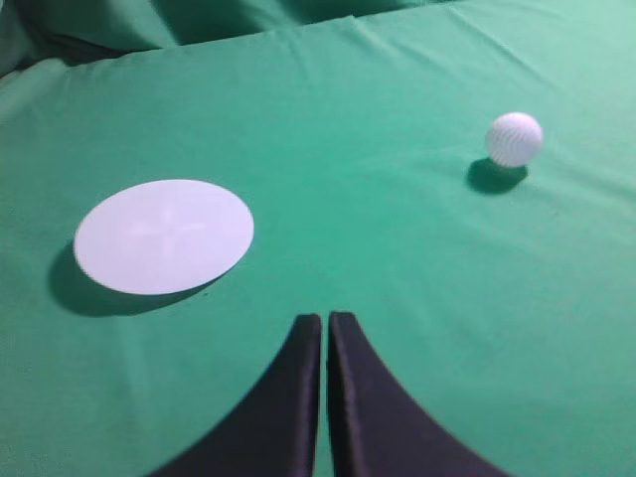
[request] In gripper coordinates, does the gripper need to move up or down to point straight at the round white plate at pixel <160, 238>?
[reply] Down
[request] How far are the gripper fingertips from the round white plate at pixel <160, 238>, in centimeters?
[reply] 24.5 centimeters
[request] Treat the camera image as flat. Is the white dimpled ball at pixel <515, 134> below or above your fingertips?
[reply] Above
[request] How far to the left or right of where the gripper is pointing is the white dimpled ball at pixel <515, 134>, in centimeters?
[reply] Right: 13.7 centimeters
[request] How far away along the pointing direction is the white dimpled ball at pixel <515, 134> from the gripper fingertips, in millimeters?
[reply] 251 millimeters
